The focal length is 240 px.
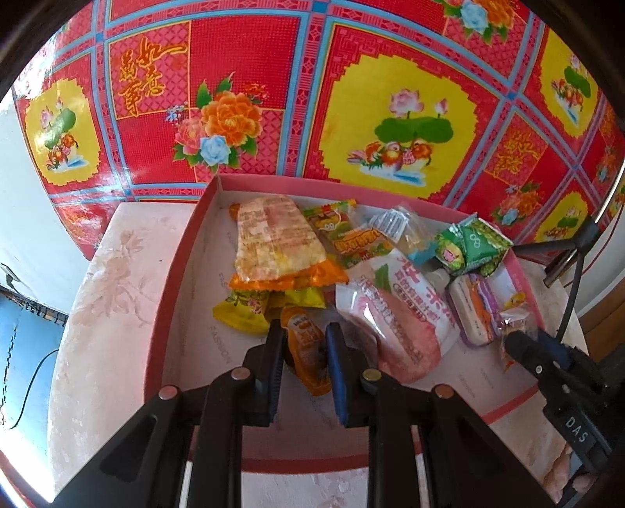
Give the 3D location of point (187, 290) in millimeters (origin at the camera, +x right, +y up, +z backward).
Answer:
(-65, -14, -123)

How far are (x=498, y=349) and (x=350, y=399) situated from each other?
0.542 feet

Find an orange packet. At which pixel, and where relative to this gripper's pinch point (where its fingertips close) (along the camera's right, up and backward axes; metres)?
[306, 355], offset (0.002, -0.008, 0.022)

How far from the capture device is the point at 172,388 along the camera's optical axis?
6.5 centimetres

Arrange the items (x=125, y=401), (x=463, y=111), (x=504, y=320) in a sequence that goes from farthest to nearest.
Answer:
(x=504, y=320)
(x=463, y=111)
(x=125, y=401)

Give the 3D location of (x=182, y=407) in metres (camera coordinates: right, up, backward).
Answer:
(-0.040, -0.047, -0.061)

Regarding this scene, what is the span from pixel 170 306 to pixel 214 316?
2.4 centimetres

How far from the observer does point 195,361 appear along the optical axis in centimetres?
11.1

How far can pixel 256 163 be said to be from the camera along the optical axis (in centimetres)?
16.0

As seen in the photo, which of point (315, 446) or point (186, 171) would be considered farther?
point (186, 171)

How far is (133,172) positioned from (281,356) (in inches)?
7.29

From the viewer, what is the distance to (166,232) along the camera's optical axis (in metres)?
0.158

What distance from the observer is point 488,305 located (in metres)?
0.144

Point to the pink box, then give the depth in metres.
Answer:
[183, 249], 0.119 metres

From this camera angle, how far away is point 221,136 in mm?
140

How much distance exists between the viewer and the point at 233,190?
0.166 metres

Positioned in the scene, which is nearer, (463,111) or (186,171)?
(463,111)

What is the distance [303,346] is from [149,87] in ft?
0.612

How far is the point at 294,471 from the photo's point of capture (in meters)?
0.066
